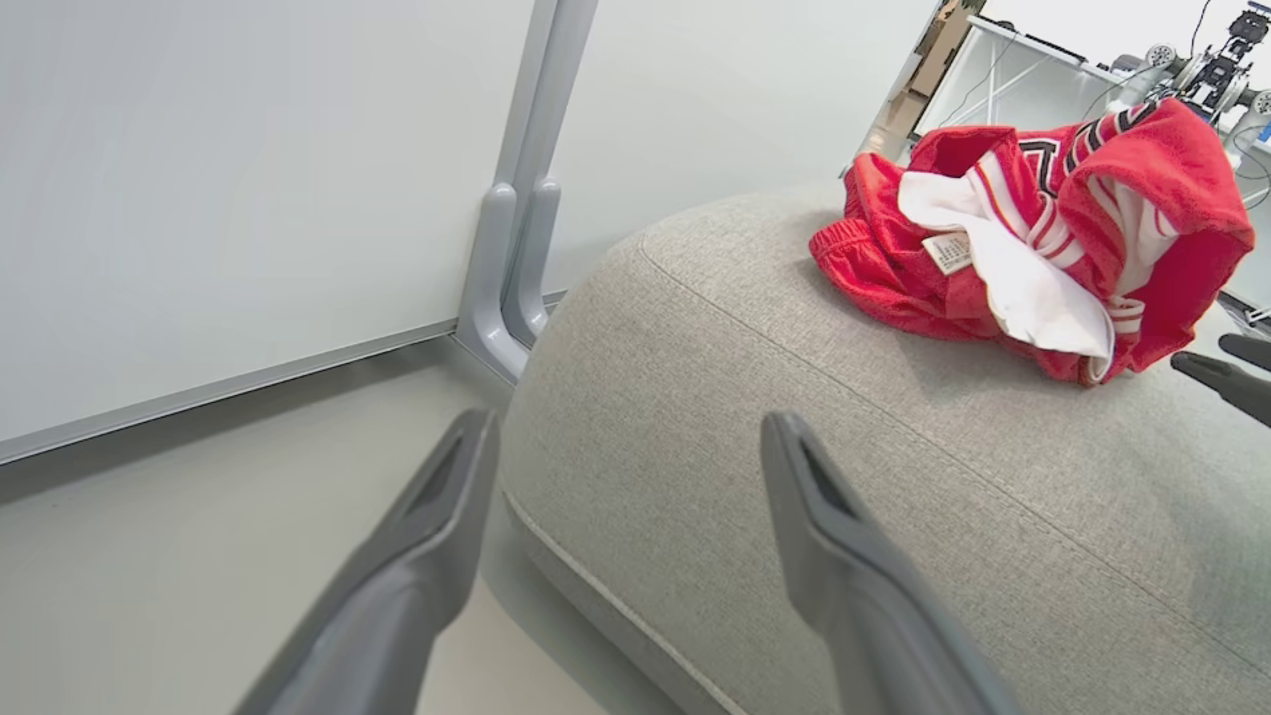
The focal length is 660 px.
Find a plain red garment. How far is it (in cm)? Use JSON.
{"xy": [1112, 193], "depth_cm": 32.7}
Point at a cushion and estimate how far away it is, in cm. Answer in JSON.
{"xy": [1202, 608], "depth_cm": 28.8}
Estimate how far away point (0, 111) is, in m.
0.321
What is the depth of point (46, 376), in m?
0.417
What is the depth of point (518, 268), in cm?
72.3
